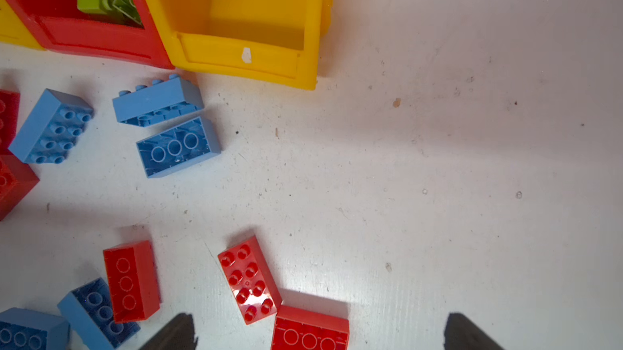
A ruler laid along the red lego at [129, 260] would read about 0.07 m.
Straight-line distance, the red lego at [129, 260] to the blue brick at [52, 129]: 0.13 m.
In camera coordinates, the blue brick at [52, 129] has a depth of 0.24 m.
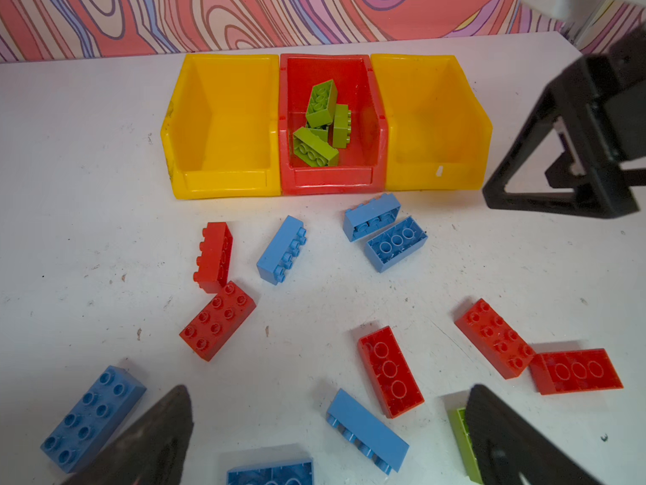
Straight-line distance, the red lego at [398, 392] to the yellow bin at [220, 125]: 0.40 m.
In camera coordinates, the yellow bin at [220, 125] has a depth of 0.42 m.
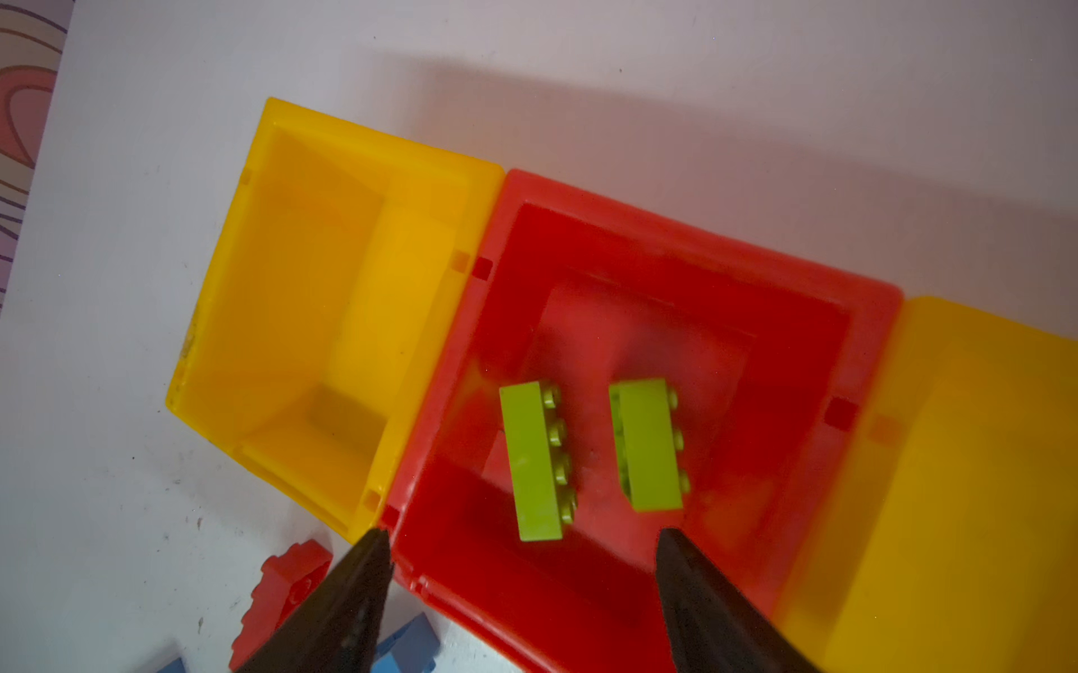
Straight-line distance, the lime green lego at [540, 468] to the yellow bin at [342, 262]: 0.16 m.
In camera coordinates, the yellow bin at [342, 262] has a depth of 0.23 m.
